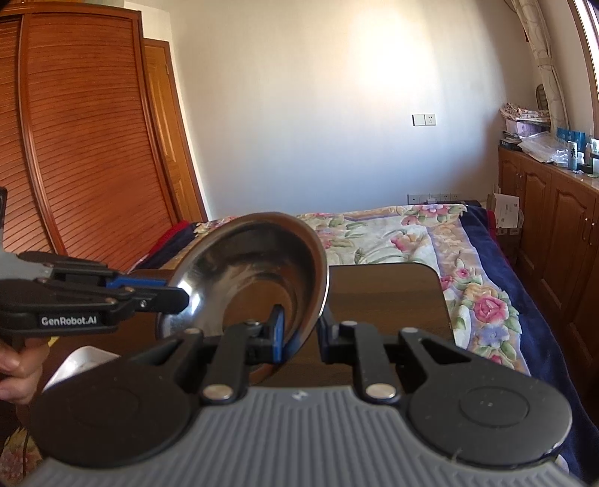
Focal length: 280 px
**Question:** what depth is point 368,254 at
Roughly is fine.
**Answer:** 103 centimetres.

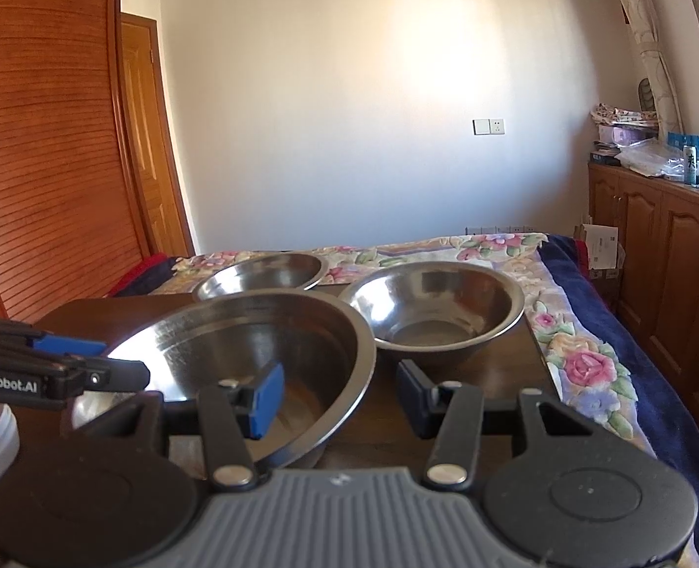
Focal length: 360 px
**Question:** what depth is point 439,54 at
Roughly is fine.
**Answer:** 165 centimetres.

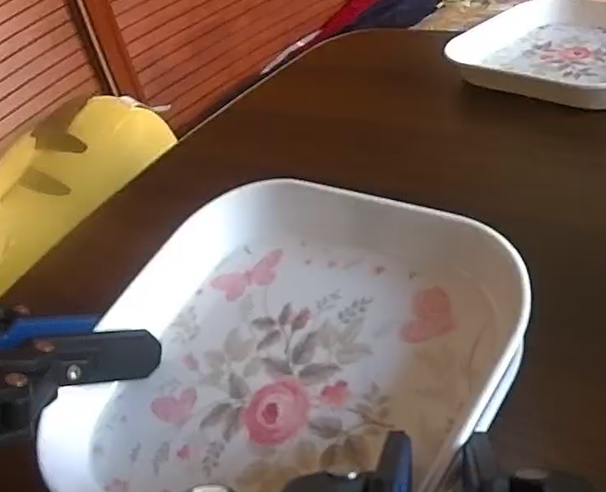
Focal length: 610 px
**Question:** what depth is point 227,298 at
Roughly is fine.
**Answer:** 22 centimetres.

